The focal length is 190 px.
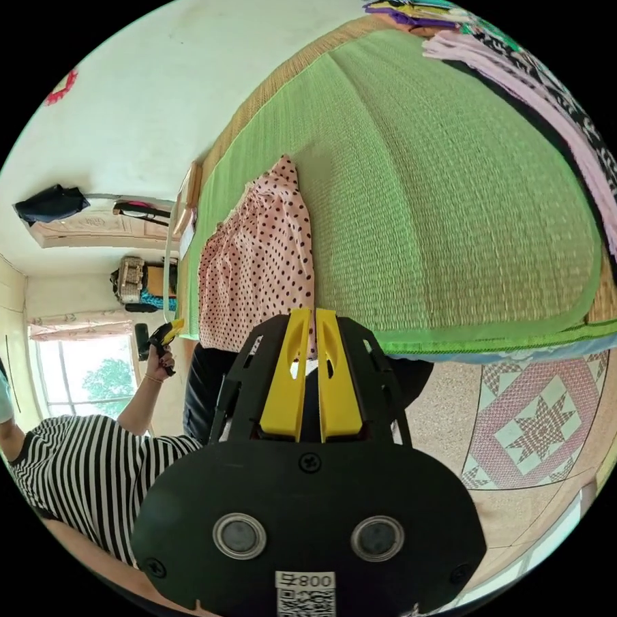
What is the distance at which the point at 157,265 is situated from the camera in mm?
2064

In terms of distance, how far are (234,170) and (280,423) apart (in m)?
0.67

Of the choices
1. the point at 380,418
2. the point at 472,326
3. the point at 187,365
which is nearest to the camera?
the point at 380,418

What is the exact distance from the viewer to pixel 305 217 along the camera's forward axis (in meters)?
0.25

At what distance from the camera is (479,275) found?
0.12 metres

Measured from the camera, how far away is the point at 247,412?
61 millimetres

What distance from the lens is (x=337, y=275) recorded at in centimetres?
22.5

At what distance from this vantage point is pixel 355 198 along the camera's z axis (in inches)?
8.16

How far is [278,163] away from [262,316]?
0.873ft

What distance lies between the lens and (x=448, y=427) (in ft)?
1.66

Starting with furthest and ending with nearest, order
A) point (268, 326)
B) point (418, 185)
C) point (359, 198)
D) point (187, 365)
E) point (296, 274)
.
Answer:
point (187, 365), point (296, 274), point (359, 198), point (418, 185), point (268, 326)

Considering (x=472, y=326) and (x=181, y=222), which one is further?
(x=181, y=222)

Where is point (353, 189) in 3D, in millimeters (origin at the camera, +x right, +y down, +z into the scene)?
(55, -148, 208)

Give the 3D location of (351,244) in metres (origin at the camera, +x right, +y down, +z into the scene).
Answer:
(0.050, -0.075, 0.213)

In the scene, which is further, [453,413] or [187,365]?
[187,365]

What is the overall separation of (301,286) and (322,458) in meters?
0.22

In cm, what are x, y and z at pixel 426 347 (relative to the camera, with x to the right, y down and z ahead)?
(10.8, 3.5, 15.2)

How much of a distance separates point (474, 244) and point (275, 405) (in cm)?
18.9

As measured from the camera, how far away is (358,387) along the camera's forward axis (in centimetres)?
7.0

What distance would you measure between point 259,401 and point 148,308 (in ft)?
9.89

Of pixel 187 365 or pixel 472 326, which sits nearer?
pixel 472 326

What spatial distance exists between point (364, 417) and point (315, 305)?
0.636 feet

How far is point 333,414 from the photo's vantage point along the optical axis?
2.45 inches
